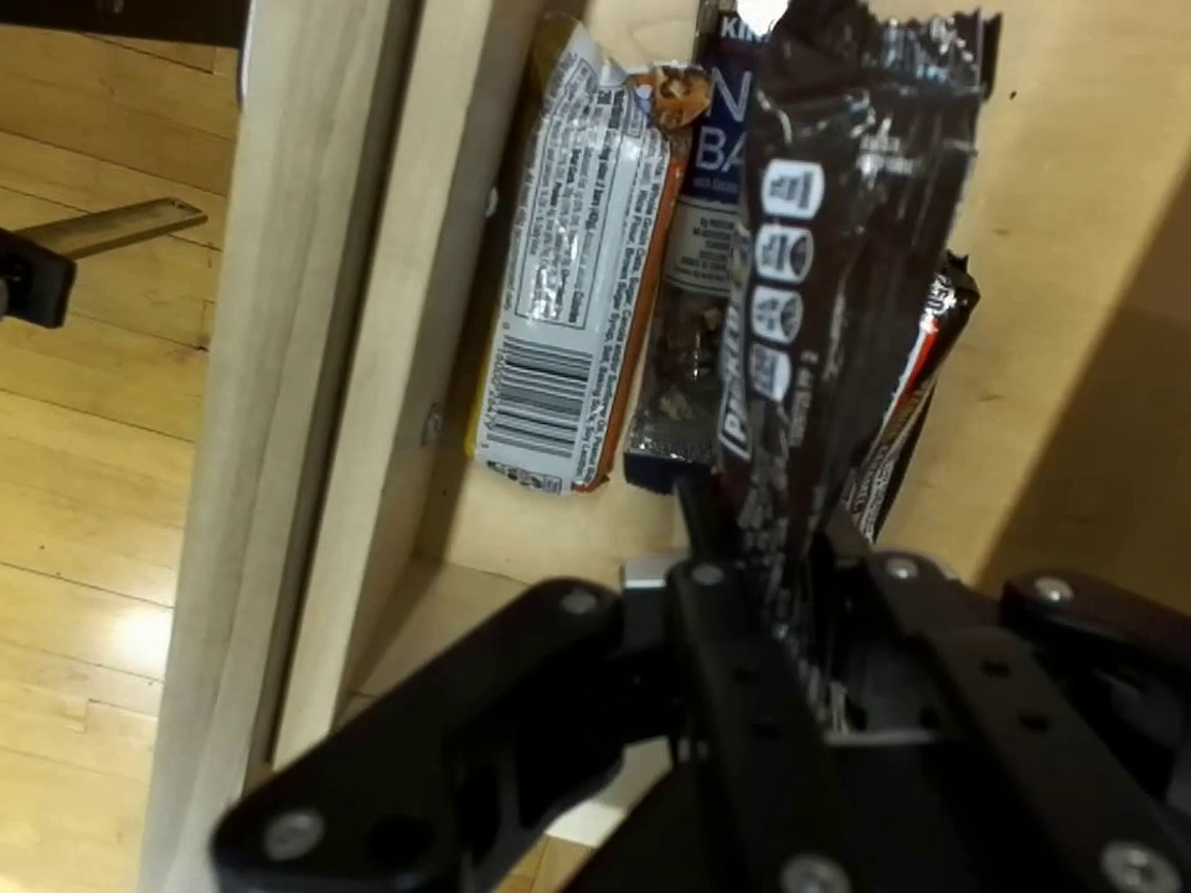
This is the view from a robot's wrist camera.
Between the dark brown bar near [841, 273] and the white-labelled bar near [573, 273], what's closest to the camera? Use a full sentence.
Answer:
Depth-wise, of the dark brown bar near [841, 273] and the white-labelled bar near [573, 273], the nearer is the dark brown bar.
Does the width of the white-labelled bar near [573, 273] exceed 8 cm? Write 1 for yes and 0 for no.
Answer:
0
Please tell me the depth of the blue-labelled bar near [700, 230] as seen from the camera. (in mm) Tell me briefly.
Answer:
The blue-labelled bar near [700, 230] sits 238 mm from the camera.
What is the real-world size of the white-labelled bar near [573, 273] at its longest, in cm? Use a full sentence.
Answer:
The true length of the white-labelled bar near [573, 273], not its pixel size, is 11.5 cm.
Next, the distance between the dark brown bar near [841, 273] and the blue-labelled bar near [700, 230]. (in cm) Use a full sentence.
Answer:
The 3D distance between the dark brown bar near [841, 273] and the blue-labelled bar near [700, 230] comes to 12.8 cm.
